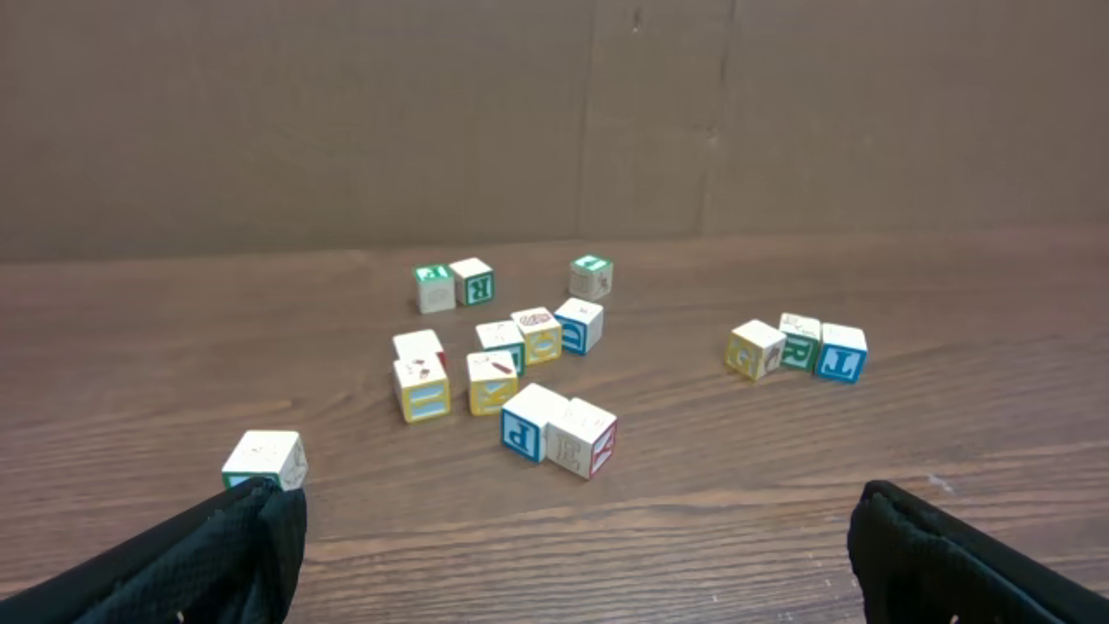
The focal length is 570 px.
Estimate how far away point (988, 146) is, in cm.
68.1
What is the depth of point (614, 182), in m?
0.623
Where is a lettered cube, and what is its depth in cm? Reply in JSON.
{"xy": [841, 361], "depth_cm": 41.6}
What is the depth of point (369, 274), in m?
0.551
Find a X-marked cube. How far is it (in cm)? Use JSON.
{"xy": [538, 406], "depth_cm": 33.7}
